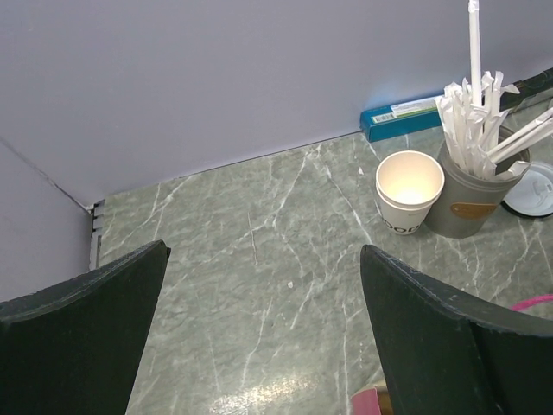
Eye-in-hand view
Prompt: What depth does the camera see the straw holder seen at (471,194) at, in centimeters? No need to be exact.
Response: 44 cm

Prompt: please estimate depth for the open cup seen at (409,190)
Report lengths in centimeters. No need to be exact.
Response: 46 cm

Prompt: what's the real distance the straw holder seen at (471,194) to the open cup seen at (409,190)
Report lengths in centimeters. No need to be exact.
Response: 8 cm

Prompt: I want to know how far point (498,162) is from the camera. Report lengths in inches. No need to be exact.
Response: 18 in

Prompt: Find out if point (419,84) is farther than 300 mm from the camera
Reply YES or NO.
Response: YES

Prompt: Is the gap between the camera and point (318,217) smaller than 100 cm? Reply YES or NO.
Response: YES

